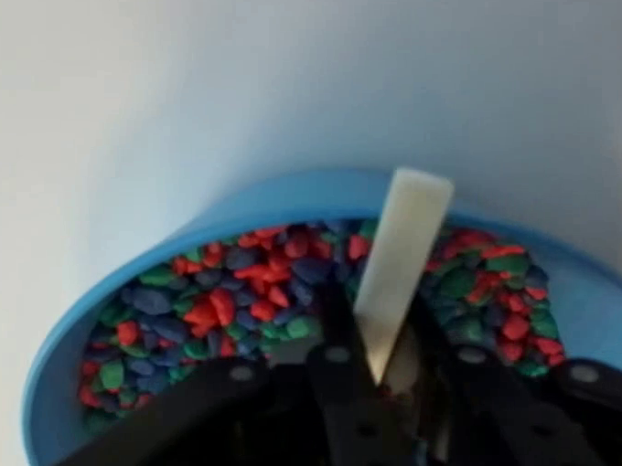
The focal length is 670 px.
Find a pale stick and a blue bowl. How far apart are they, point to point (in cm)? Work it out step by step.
Pale stick: pixel (406, 234), depth ~ 13.4 cm
Blue bowl: pixel (602, 312), depth ~ 17.2 cm
Offset in the image plane ~ 6.2 cm
Depth offset = 17.2 - 13.4 = 3.8 cm
Distance = sqrt(offset in the image plane**2 + depth offset**2) = sqrt(6.2**2 + 3.8**2) = 7.3 cm
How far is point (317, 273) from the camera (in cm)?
17.7
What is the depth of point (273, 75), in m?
0.186
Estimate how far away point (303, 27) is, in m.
0.178
